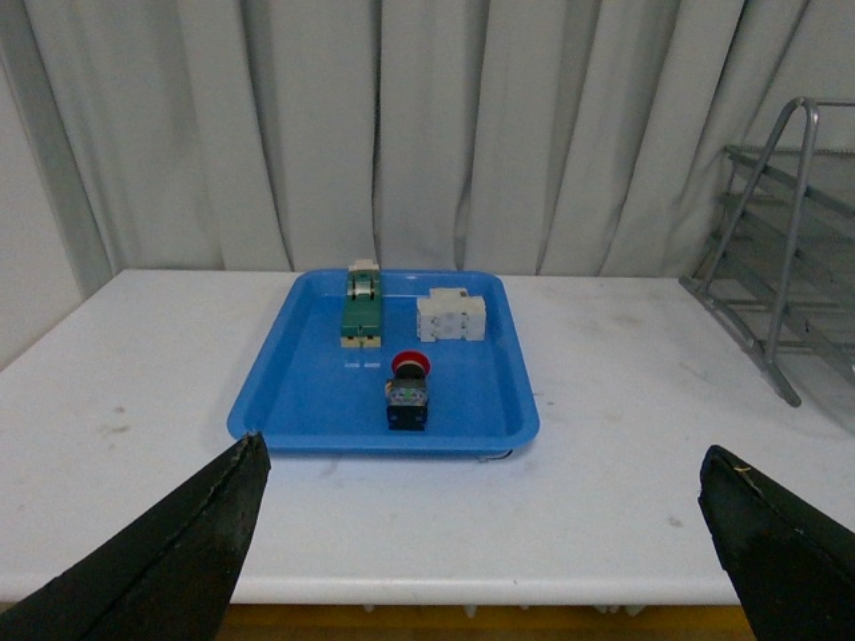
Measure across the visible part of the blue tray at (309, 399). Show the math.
True size ≈ 26.5 cm
Edges: (256, 359), (523, 363)
Apparent size = √((523 − 256)² + (363 − 359)²) = 267 px
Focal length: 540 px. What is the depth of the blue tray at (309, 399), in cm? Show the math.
Distance = focal length × true size / apparent size = 540 × 26.5 / 267 = 53.6 cm
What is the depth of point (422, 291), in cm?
70.7
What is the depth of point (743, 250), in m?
0.659
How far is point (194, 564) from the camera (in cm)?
7.5
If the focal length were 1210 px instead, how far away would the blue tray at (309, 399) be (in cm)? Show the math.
Distance = focal length × true size / apparent size = 1210 × 26.5 / 267 = 120.1 cm
